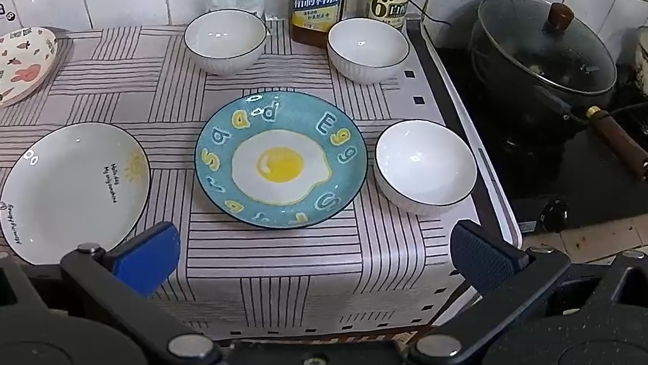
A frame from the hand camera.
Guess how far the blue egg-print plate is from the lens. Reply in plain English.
It's 49.8 cm away.

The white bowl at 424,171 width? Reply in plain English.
Roughly 12.0 cm.

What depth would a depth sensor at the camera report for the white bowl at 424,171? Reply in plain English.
The camera is 48.7 cm from the white bowl at 424,171.

